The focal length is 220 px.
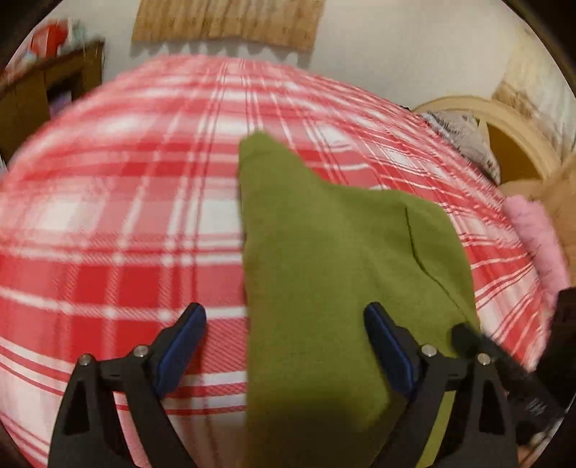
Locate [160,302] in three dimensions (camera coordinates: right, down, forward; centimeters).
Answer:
(-7.2, 3.4, 11.5)

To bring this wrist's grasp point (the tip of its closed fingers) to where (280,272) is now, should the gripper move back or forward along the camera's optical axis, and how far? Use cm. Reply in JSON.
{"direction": "back", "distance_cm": 2.4}

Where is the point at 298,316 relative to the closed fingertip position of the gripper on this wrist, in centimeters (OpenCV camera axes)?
(0.8, -0.3, -3.7)

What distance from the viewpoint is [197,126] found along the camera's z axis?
24.5cm

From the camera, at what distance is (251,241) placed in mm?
127

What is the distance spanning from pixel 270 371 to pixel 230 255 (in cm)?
8.4

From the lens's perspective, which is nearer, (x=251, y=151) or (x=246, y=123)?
(x=251, y=151)

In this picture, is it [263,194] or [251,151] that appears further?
[251,151]

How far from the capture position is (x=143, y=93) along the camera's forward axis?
0.295 meters

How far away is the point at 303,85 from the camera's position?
0.546 metres

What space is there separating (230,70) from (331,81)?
56.9cm

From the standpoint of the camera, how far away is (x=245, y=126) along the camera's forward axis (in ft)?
0.894

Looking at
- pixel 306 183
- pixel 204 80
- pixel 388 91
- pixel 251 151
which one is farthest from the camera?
pixel 388 91

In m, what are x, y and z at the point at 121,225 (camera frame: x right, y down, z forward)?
(-0.120, -0.015, 0.134)

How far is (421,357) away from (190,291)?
0.126 metres

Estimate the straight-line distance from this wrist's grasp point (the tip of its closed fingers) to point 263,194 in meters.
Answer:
0.069

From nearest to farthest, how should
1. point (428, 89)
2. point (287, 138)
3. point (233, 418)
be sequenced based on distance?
point (233, 418) < point (287, 138) < point (428, 89)

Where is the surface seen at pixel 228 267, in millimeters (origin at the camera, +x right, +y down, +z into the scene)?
(-34, 14, 141)

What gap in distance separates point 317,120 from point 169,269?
362 mm

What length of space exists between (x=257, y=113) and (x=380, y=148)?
0.236m

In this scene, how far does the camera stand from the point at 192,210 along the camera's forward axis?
0.161 m

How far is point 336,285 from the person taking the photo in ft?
0.337

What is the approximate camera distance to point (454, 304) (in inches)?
5.04

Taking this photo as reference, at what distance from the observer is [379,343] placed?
8.8 cm

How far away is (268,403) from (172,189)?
173 mm

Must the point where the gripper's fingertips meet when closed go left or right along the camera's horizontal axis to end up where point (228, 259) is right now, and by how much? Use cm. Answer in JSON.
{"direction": "left", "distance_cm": 3.5}
